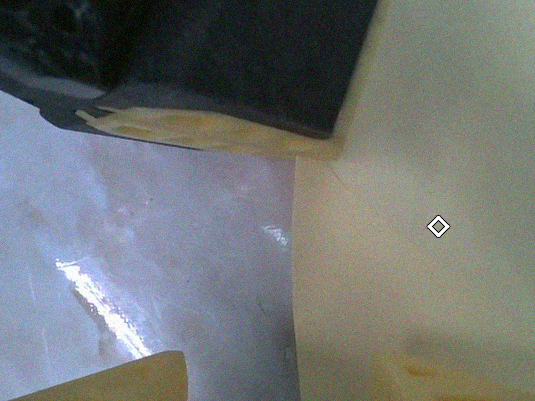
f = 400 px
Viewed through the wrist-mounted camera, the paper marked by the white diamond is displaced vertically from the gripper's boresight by 1.7 cm up.
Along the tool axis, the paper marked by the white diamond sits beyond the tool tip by 4.1 cm.
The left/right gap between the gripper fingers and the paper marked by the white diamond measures 5.0 cm to the right.
